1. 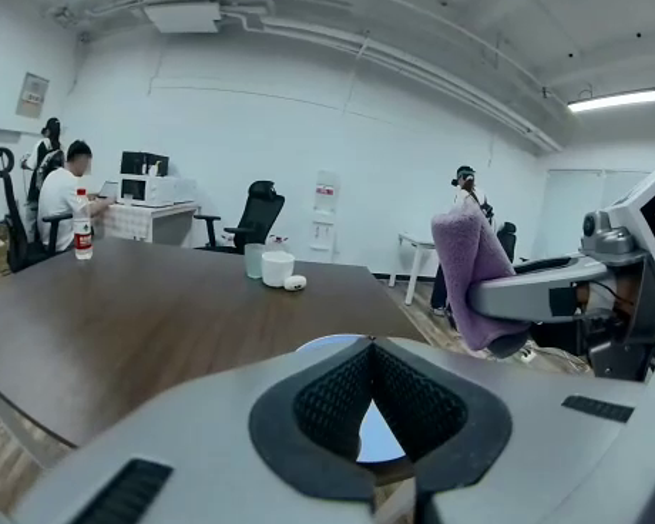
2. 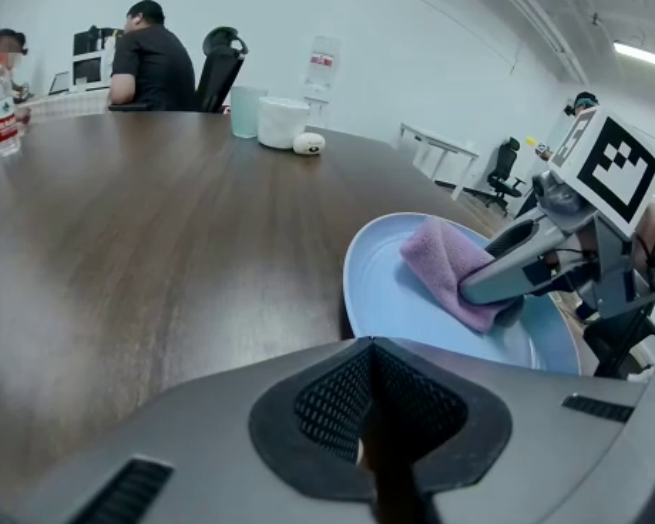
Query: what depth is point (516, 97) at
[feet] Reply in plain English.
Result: Close to 6.9 feet.
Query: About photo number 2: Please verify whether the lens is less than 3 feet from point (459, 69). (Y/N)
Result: N
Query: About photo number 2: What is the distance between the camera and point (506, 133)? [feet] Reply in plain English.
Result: I'd say 8.2 feet.
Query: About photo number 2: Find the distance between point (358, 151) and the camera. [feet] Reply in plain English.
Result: About 1.7 feet from the camera.
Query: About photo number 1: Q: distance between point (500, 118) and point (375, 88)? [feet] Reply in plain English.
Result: About 7.7 feet apart.
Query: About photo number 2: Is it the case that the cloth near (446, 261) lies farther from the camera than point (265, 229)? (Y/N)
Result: N
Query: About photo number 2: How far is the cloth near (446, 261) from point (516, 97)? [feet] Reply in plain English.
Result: They're about 14.6 feet apart.
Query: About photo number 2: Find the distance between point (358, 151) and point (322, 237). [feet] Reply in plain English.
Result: Close to 1.3 feet.
